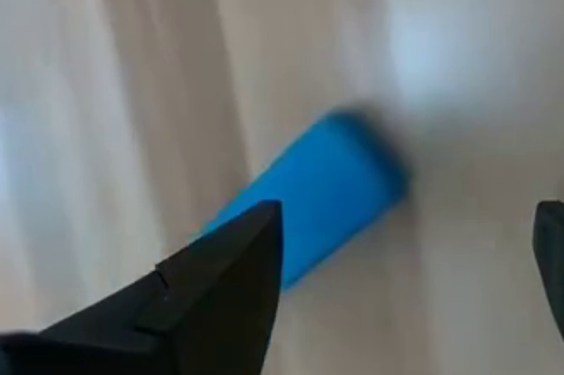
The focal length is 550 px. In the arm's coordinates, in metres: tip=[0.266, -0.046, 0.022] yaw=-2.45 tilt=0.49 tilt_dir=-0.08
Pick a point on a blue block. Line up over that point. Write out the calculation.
Blue block: at (310, 200)
Where the gripper would land: (432, 217)
Offset right in the image ≈ -0.025 m
Offset up in the image ≈ 0.004 m
Image right, in the arm's axes = (cos(yaw), sin(yaw)) = (cos(-2.45), sin(-2.45)) = (-0.770, -0.638)
Image up, in the arm's axes = (-sin(yaw), cos(yaw)) = (0.638, -0.770)
Move = offset right × image right + offset up × image up = -0.025 × (-0.770, -0.638) + 0.004 × (0.638, -0.770) = (0.022, 0.013) m
New position = tip + move = (0.266, -0.046) + (0.022, 0.013) = (0.288, -0.033) m
Distance to move = √(0.022² + 0.013²) = 0.026 m
Lined up before the move (within 0.02 m)? 0.026 ≥ 0.02, so no
